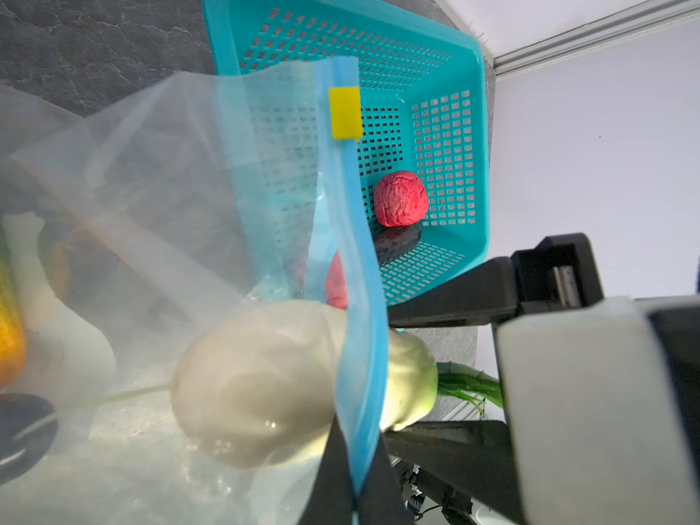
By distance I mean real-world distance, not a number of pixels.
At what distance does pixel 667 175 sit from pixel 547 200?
18.1 cm

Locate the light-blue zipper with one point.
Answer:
[350, 228]

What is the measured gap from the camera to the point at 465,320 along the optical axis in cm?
12.8

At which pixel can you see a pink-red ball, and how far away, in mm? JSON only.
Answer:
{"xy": [400, 198], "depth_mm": 355}

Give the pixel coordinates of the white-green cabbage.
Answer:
[269, 377]

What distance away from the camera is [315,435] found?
104 millimetres

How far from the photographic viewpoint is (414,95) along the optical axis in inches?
16.23

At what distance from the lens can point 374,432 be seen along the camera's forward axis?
75mm

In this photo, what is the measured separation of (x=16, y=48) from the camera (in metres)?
0.17

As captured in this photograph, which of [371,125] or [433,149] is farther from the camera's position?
[433,149]

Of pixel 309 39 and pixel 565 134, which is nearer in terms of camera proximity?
pixel 309 39

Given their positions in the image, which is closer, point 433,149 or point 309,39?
point 309,39

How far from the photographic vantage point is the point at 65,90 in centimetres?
18.6

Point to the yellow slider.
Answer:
[344, 113]

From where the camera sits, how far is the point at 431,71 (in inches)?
14.50

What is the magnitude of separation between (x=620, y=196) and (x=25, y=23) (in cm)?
81.4

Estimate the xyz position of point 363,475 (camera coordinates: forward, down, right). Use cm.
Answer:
(6.8, 4.5, 0.3)

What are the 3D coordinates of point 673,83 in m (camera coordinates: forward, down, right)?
(0.510, -0.292, 0.562)

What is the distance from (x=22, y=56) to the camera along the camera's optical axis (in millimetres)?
173

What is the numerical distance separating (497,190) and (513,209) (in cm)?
5.8

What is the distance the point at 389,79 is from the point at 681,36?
0.56m
